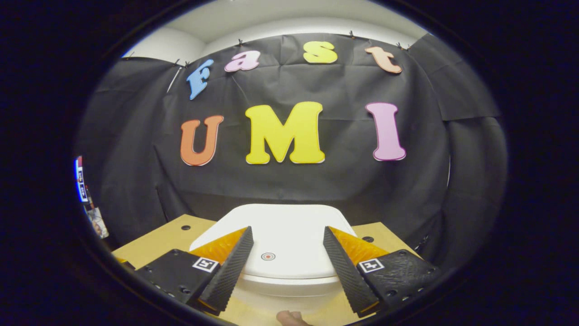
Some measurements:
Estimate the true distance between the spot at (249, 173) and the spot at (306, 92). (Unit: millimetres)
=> 496 mm.
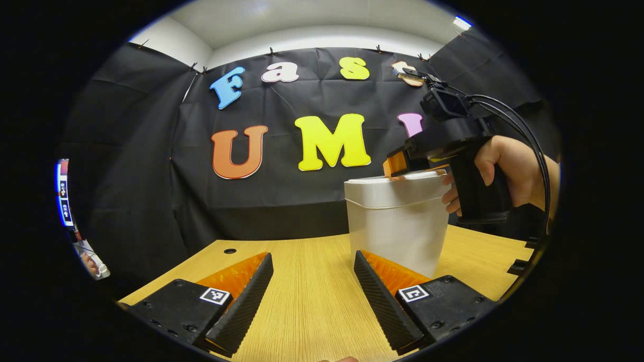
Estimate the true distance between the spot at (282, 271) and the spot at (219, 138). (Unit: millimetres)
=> 712 mm.
